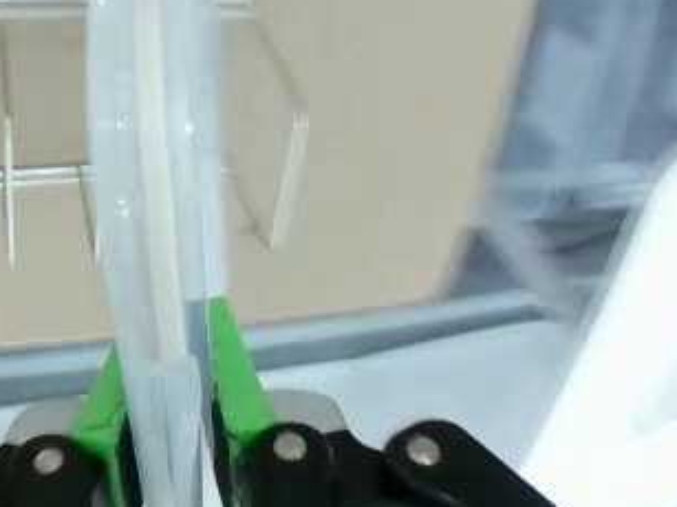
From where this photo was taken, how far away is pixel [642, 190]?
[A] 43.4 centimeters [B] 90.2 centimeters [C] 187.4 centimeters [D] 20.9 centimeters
C

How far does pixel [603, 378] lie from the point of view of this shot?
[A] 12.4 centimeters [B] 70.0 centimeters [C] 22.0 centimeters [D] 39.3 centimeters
B

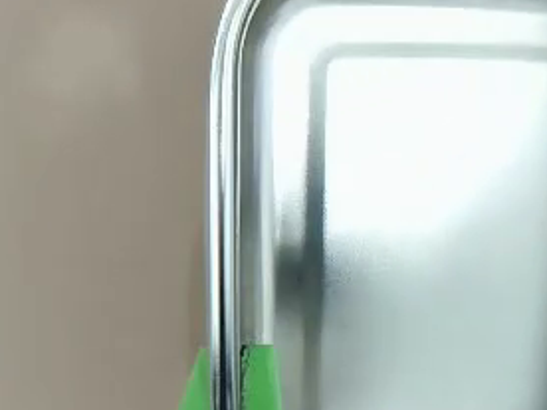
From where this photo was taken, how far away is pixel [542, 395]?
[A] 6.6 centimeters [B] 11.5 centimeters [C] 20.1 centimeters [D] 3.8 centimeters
C

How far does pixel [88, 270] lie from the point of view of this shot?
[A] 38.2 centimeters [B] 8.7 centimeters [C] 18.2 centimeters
C

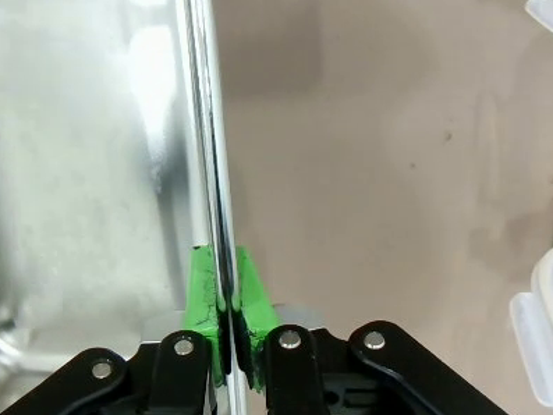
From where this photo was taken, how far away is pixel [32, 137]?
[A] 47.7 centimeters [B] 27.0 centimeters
B

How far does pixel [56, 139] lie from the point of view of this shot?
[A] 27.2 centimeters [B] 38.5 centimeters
A

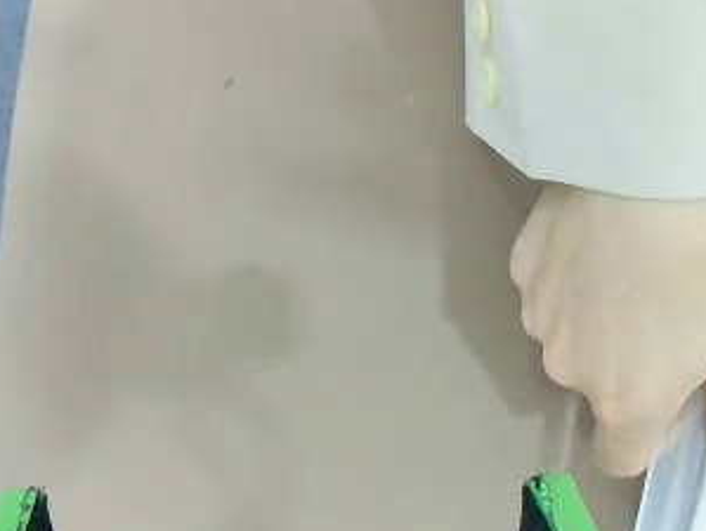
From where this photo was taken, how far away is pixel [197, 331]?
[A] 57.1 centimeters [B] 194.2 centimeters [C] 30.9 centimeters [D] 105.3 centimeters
C

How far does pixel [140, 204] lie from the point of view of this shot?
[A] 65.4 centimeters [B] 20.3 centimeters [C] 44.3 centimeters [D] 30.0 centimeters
D

